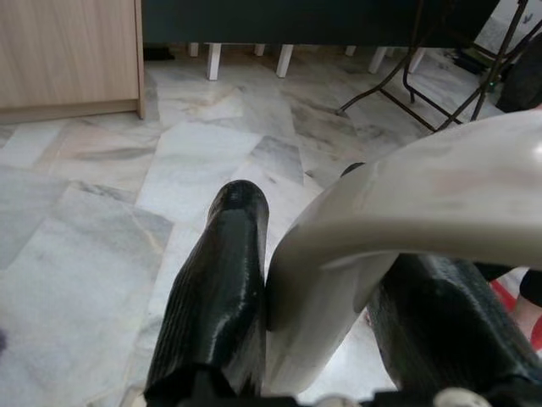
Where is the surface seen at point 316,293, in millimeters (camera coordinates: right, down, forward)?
(9, 19, 67)

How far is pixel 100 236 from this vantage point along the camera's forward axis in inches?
34.48

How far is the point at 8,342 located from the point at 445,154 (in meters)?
0.869

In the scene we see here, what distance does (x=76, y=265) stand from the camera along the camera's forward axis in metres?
0.810

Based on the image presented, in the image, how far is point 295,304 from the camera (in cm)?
7.0

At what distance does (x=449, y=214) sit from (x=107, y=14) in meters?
1.156

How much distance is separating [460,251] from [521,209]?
0.041ft

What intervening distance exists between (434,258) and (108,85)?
123.5cm

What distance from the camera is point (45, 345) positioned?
0.682 metres

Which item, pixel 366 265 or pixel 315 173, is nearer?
pixel 366 265

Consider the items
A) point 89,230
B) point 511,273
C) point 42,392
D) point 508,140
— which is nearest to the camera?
point 508,140

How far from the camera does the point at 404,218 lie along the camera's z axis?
65 mm

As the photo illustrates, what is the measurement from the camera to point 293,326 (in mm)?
76

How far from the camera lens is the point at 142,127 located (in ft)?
3.999

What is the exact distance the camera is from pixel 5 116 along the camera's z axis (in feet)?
3.376

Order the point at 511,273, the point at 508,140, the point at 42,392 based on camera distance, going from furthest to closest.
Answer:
the point at 511,273 > the point at 42,392 > the point at 508,140

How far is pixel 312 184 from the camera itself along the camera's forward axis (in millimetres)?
1222

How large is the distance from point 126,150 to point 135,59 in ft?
0.951

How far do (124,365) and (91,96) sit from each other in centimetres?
83.7

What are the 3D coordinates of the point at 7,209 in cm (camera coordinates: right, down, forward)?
(-67.2, 2.5, 86.6)

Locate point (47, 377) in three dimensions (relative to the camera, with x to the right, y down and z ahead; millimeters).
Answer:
(-426, 338, 646)

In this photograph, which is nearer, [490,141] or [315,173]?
[490,141]
